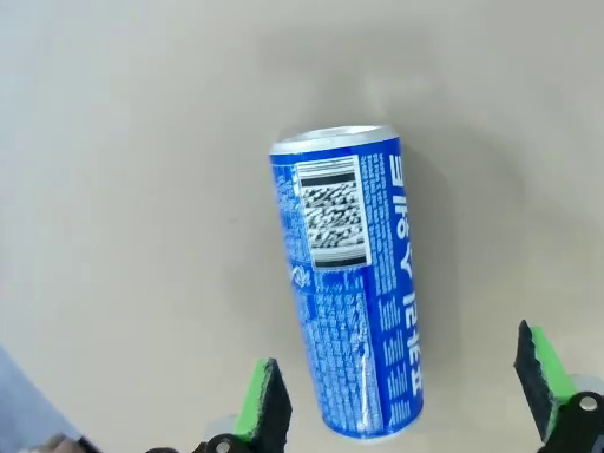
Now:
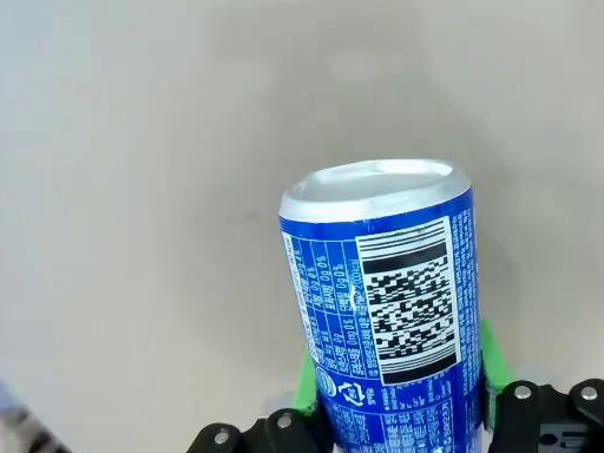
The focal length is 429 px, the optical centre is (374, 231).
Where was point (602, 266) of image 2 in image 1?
[559, 227]
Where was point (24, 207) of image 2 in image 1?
[58, 232]
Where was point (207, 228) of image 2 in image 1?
[205, 231]
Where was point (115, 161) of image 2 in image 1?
[127, 185]
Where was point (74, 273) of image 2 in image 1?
[104, 283]
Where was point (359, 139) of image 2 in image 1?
hidden
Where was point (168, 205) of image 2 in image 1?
[172, 216]
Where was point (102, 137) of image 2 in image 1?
[114, 167]
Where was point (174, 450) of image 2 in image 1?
[202, 436]
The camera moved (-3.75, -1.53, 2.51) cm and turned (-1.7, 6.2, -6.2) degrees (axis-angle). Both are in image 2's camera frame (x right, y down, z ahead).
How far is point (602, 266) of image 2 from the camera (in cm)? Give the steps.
In image 1: (559, 227)
Lens distortion: too large to triangulate
Depth ≈ 18.0 cm
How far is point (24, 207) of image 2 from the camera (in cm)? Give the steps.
In image 1: (58, 232)
Lens distortion: too large to triangulate
Depth ≈ 17.2 cm
